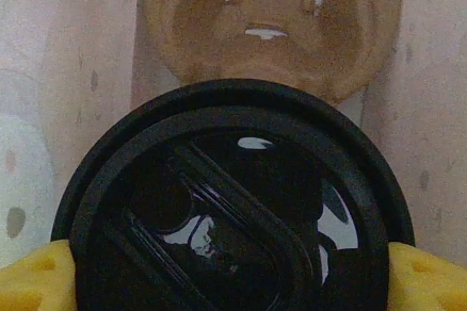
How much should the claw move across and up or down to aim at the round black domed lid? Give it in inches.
0.1 left, 0.5 up
